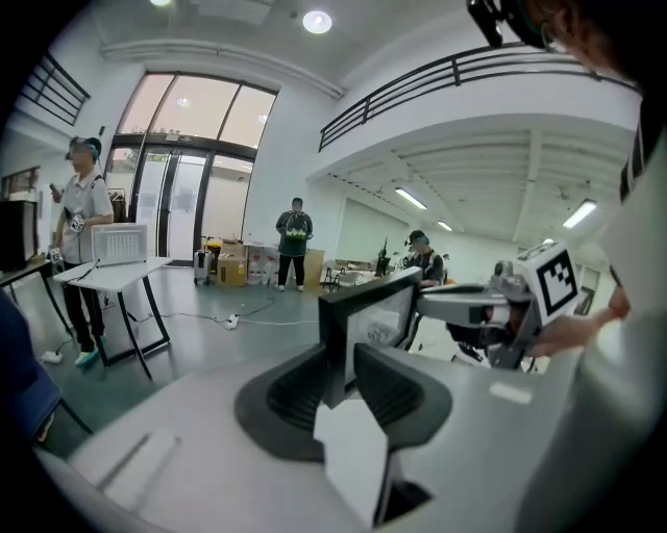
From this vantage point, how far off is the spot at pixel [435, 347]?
2.2 m.
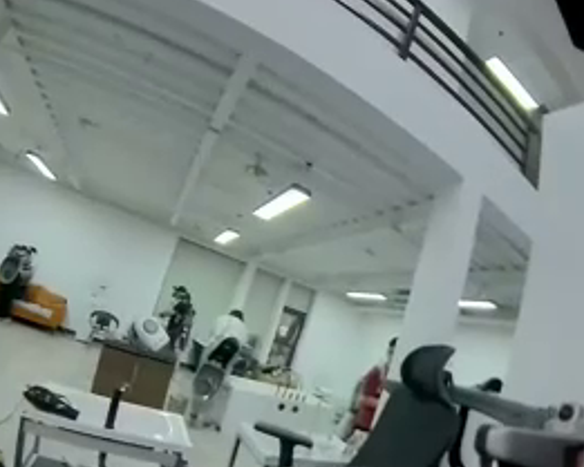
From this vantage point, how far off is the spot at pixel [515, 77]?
4.7 m.
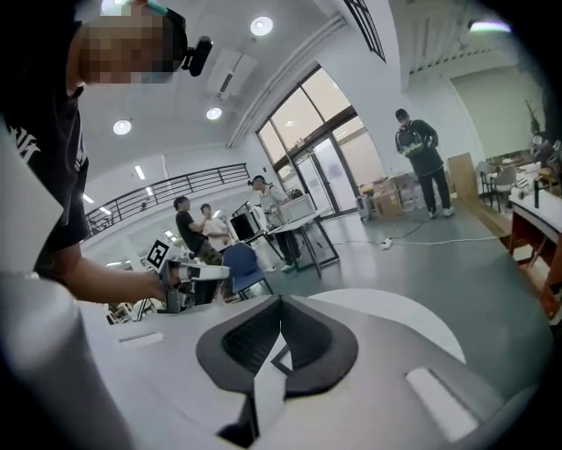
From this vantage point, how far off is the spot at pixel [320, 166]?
3.9 m.
